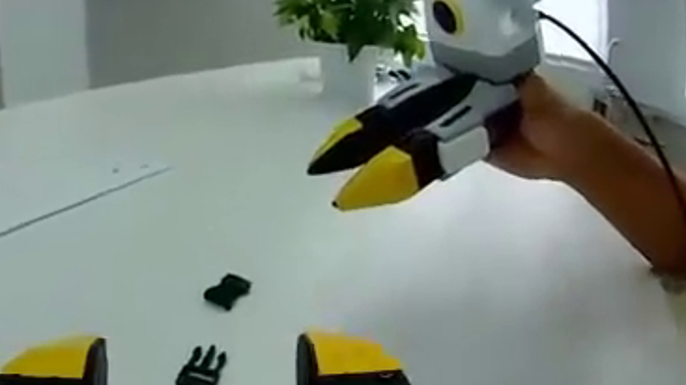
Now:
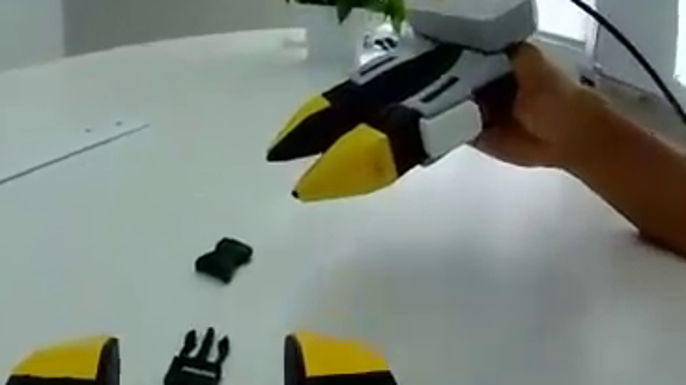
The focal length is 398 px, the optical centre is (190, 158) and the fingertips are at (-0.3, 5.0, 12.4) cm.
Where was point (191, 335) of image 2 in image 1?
[197, 350]
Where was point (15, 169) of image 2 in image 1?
[51, 205]
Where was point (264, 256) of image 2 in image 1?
[262, 288]
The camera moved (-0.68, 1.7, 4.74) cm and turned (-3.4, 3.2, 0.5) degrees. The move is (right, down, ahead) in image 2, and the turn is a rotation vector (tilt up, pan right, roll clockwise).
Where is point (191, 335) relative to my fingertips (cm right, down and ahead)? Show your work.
In image 1: (197, 350)
Lens distortion: too large to triangulate
Depth ≈ 15.7 cm
Right of the camera ≈ 0.0 cm
Down from the camera ≈ 7.5 cm
Offset = (right, down, depth) − fingertips = (0.0, 7.5, 15.7) − (-0.3, 5.0, 12.4) = (0.3, 2.5, 3.3) cm
Is that point where the fingertips would close? no
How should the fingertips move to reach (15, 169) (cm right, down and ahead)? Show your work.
In image 1: (51, 205)
Lens distortion: too large to triangulate
Depth ≈ 32.9 cm
Right of the camera ≈ -15.5 cm
Down from the camera ≈ 1.0 cm
Offset = (right, down, depth) − fingertips = (-15.5, 1.0, 32.9) − (-0.3, 5.0, 12.4) = (-15.2, -4.0, 20.5) cm
Is that point where the fingertips would close? no
